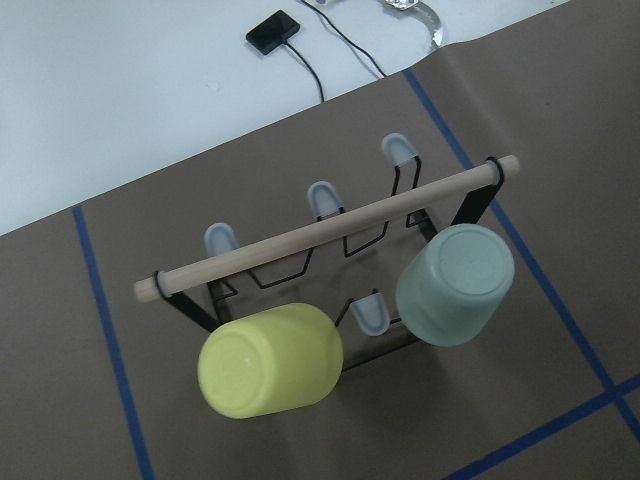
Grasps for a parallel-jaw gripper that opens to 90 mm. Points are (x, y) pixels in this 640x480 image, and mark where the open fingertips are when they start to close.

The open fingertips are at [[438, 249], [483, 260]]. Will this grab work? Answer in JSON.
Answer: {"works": false, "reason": "too_narrow"}

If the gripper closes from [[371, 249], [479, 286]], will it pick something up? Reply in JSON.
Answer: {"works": false, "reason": "finger_hits_object"}

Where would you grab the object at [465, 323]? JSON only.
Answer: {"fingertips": [[404, 248], [502, 331]]}

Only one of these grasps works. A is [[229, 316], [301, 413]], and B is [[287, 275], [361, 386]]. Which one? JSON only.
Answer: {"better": "A", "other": "slips"}

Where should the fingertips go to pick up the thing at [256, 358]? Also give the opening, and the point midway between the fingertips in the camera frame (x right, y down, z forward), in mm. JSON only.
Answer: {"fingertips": [[249, 303], [305, 419]], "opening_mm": 80, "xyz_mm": [-28, 74, 292]}

